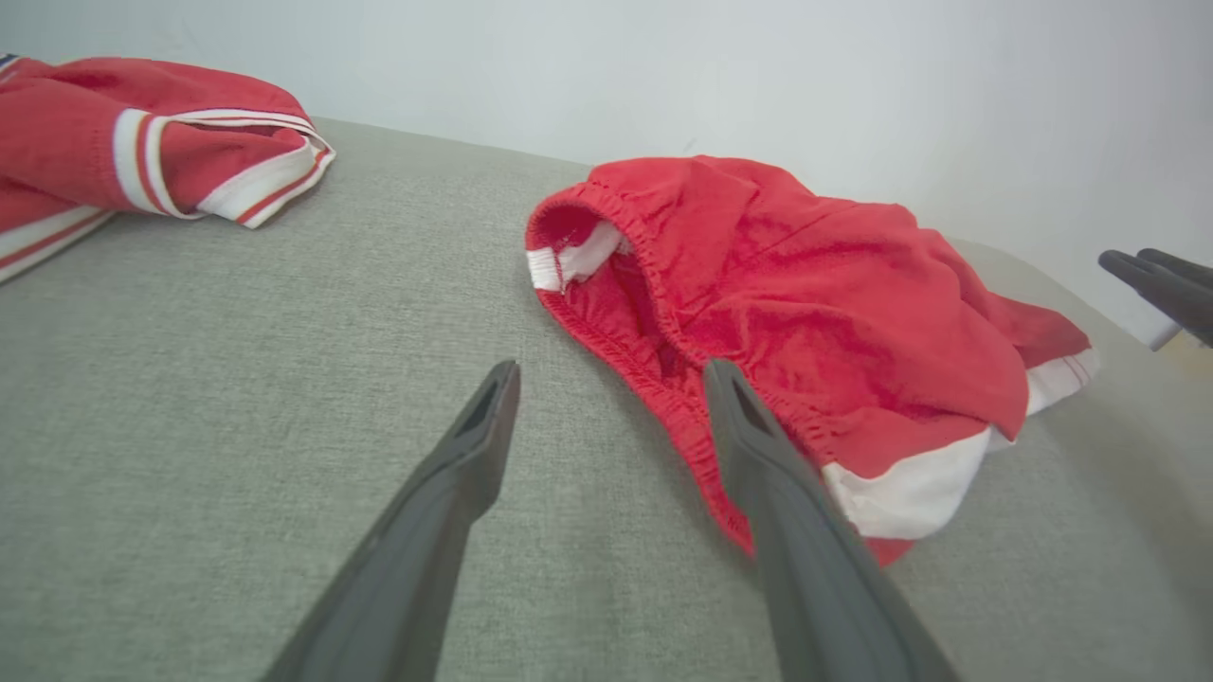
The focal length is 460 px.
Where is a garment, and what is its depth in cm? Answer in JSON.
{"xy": [701, 263], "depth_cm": 22.6}
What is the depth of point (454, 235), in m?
0.26
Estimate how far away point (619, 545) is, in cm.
15.8
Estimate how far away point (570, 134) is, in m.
0.57
